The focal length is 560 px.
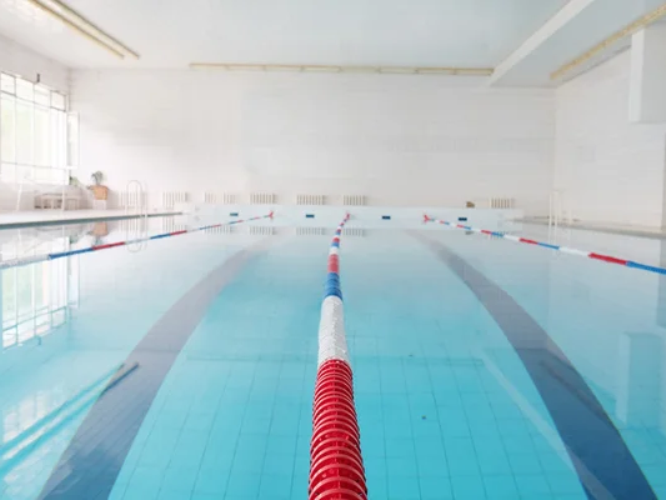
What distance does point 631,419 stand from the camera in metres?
1.73

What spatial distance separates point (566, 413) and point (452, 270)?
3.00m

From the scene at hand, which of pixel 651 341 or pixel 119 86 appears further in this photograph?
pixel 119 86

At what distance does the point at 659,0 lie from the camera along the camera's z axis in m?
7.49

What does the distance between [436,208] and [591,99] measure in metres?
3.88

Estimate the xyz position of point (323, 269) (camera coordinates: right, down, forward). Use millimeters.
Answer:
(-83, 161, 4629)

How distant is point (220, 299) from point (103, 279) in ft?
3.53

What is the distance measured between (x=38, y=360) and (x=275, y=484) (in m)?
1.29

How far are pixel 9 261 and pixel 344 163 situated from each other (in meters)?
10.2

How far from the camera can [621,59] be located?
10.3 meters

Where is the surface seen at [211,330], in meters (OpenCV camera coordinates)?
(-0.58, 0.39, 2.68)

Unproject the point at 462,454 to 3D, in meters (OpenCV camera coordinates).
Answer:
(0.36, 0.56, 1.53)

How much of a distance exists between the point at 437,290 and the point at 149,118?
38.3ft

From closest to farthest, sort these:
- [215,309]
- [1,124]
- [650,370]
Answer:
[650,370] → [215,309] → [1,124]

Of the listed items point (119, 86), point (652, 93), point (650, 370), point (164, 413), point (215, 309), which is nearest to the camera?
point (164, 413)

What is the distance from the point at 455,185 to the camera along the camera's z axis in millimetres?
13769

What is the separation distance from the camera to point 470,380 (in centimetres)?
204

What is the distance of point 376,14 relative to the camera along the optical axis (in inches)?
357

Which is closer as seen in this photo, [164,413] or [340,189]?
[164,413]

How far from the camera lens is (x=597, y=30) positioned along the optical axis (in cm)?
893

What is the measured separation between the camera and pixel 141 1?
28.4 feet

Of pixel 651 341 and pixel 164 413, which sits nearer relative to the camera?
pixel 164 413

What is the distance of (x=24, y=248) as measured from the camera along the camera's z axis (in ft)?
16.8
